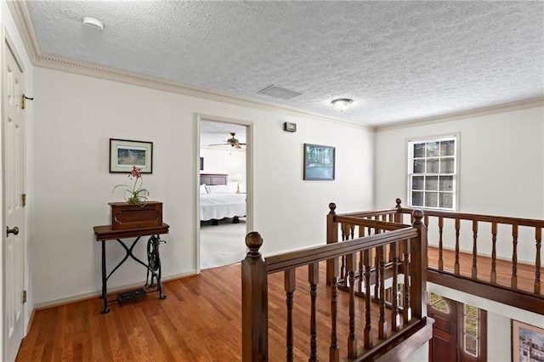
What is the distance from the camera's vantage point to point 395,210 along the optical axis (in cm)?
387

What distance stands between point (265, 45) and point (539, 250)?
3.39 m

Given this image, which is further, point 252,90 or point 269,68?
point 252,90

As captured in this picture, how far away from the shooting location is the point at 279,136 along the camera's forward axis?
176 inches

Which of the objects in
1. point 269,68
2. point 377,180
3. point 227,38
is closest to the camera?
point 227,38

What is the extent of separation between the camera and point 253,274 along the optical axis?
128cm

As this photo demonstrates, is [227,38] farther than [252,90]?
No

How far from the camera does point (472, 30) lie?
7.06ft

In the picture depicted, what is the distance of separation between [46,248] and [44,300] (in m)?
0.50

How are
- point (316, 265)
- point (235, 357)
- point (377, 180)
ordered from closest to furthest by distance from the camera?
point (316, 265) → point (235, 357) → point (377, 180)

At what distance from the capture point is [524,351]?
4160mm

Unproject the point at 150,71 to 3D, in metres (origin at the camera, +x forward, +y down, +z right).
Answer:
(3.03, -1.19, -1.32)

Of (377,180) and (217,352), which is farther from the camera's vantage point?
(377,180)

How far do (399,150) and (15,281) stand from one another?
231 inches

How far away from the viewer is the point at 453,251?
4730 mm

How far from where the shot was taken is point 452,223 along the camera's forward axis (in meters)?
4.78

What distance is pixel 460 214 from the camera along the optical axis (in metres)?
3.43

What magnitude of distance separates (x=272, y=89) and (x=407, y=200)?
3.64 metres

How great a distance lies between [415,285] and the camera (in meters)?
2.25

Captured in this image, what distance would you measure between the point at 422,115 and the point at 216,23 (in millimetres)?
4219

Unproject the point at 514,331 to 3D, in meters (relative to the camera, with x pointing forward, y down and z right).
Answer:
(4.15, 2.26, 3.63)

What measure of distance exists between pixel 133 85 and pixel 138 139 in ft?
2.01

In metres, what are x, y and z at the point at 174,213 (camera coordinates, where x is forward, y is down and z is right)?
(3.42, 0.40, -1.20)
